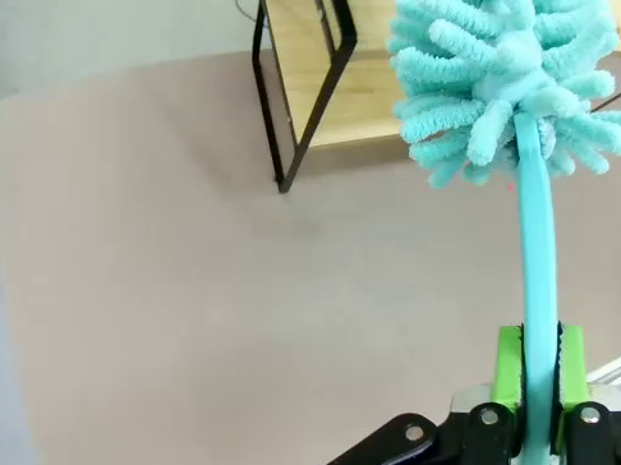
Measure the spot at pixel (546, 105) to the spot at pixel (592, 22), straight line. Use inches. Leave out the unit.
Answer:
1.7
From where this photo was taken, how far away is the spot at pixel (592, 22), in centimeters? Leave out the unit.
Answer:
13.1
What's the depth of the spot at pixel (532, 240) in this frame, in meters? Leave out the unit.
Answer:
0.129
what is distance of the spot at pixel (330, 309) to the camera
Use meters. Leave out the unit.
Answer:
0.618
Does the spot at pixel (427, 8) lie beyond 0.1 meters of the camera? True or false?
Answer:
true
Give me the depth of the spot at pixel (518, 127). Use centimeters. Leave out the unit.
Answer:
13.8
